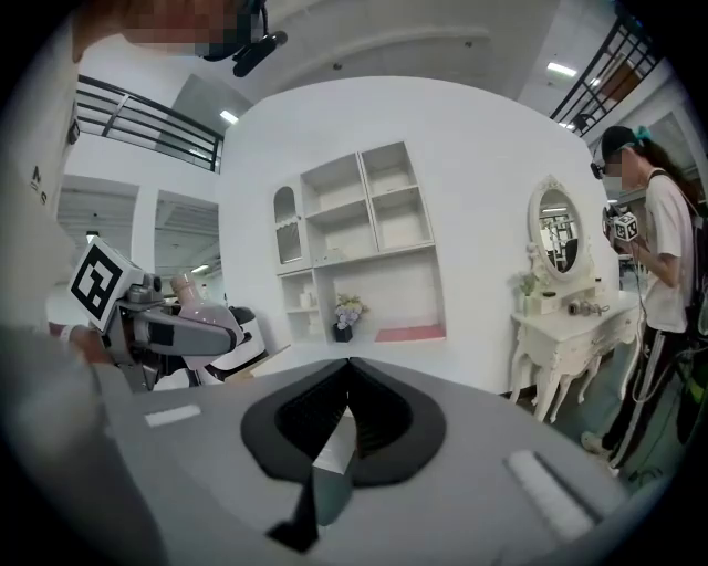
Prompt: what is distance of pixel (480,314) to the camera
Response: about 93.1 cm

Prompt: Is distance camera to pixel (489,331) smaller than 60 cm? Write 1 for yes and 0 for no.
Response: 0

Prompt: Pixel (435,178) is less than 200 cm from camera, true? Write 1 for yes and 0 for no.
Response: 1

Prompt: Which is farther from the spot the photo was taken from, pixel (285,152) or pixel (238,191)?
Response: pixel (238,191)

